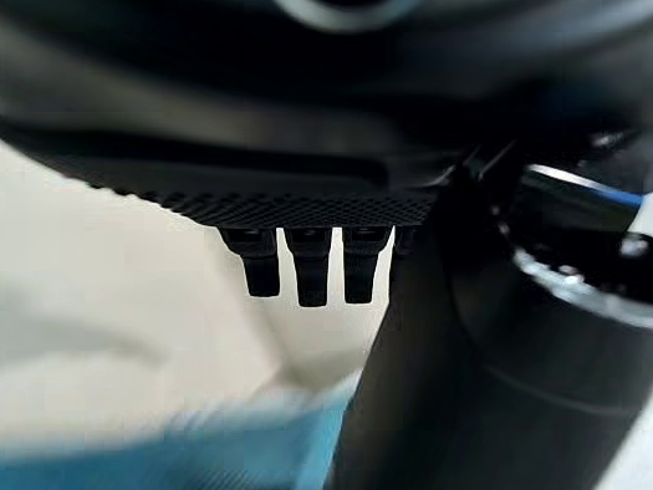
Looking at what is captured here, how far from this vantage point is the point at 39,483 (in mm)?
61

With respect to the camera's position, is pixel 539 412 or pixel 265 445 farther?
pixel 265 445

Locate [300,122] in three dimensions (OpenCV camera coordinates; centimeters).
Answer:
(-0.4, -1.8, 5.7)

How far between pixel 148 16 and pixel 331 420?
0.088 m

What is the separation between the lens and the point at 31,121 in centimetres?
5.9

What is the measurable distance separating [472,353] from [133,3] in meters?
0.060

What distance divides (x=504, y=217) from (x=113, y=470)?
0.252 feet

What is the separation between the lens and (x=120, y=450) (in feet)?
0.226

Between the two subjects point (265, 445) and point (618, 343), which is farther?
point (265, 445)

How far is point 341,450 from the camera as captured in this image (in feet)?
0.250

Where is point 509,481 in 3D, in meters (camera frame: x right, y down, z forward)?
(0.027, 0.035, 0.053)

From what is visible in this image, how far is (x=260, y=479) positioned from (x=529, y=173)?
0.072 m

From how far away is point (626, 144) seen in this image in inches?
2.21

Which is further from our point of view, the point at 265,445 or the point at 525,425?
the point at 265,445

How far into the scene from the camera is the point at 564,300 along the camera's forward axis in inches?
1.69

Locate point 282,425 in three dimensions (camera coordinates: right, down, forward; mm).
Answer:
(-10, 43, 87)

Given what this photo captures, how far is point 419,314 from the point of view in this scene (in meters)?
0.059

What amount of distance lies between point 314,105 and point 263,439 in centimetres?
6.9

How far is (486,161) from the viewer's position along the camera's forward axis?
0.197ft

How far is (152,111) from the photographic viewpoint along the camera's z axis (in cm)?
5.6

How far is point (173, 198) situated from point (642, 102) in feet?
0.260
